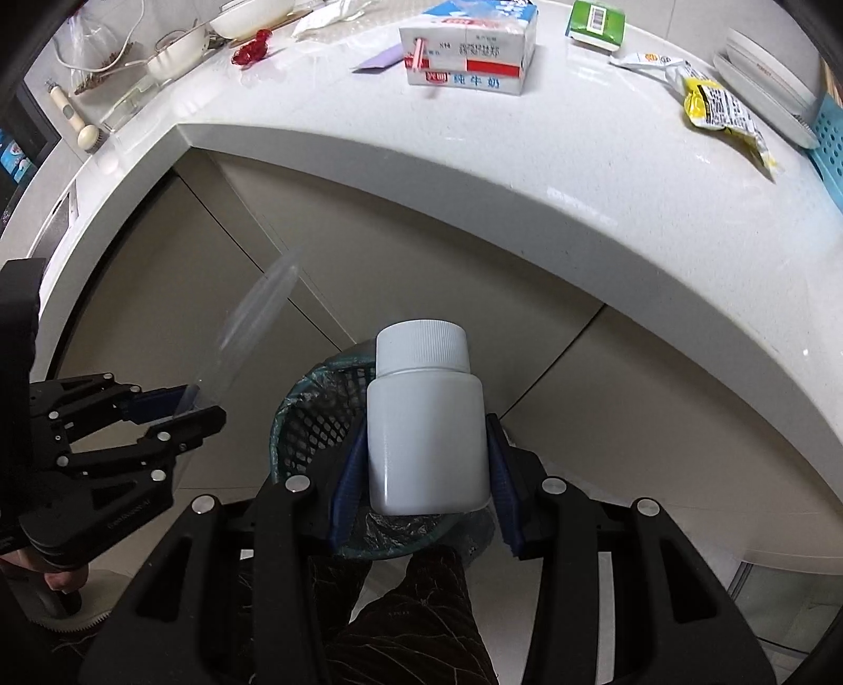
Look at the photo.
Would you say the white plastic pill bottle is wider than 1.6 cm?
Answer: yes
